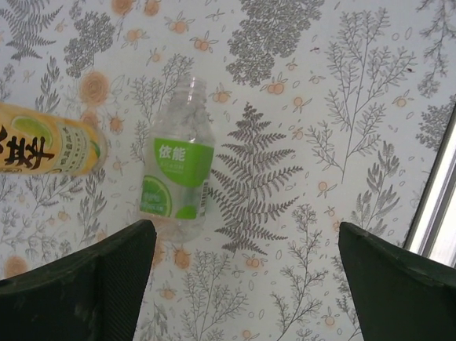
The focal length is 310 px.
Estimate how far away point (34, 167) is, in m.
0.28
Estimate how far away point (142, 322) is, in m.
0.36
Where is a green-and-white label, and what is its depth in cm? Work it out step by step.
Location: (178, 166)
Edges: (170, 216), (182, 141)
Apparent size = sqrt((182 - 170)**2 + (216 - 141)**2) = 76 px
Physical size ~ 7.1 cm
Depth = focal length * physical size / apparent size = 310 * 7.1 / 76 = 29.0 cm
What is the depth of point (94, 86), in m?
0.37
